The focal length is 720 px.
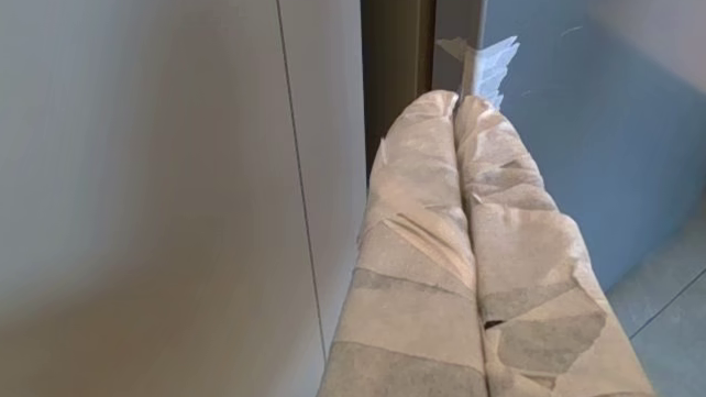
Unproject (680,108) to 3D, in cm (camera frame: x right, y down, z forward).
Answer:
(37.4, -10.4, 80.7)

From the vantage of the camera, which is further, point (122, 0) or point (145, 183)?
point (145, 183)

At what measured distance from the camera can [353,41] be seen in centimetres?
51.6

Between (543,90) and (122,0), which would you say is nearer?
(122,0)

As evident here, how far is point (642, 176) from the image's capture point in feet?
2.83

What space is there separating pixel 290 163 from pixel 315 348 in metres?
0.28

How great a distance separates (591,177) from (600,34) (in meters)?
0.21

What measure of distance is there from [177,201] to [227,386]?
0.861 ft

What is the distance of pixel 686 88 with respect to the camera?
0.79 metres

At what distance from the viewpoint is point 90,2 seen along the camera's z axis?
37.0 centimetres

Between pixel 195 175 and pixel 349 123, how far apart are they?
0.13 metres

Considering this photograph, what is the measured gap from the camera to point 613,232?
3.047 ft

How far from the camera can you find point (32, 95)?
383 mm

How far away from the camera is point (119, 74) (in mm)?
408

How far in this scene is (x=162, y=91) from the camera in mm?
436

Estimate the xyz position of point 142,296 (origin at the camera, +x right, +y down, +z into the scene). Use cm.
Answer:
(-15.5, 7.0, 54.1)

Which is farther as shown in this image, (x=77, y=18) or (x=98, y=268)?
(x=98, y=268)

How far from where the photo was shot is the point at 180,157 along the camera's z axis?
48.0cm

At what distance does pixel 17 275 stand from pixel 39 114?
116 mm

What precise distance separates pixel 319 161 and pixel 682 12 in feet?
1.22

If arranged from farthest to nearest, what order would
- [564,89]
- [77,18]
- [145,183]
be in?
[564,89] → [145,183] → [77,18]

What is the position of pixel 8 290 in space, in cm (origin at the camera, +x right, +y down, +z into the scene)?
(-21.3, 5.6, 45.8)

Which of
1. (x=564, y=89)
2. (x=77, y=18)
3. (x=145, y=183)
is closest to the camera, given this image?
(x=77, y=18)
